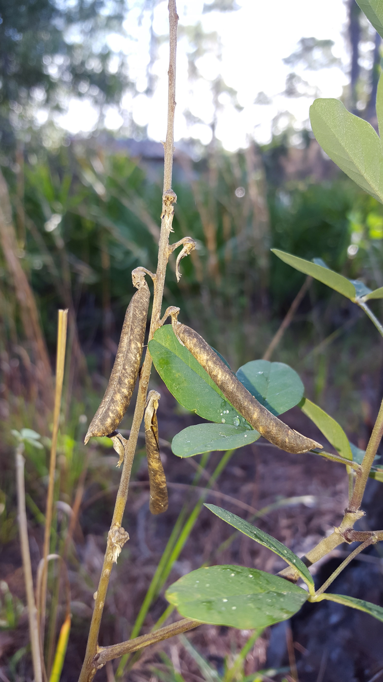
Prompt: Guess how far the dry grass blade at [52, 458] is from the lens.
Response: About 18.6 centimeters from the camera.

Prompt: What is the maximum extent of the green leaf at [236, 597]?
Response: Probably 3.1 centimeters.

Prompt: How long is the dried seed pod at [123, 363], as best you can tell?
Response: 4.1 centimeters or so.

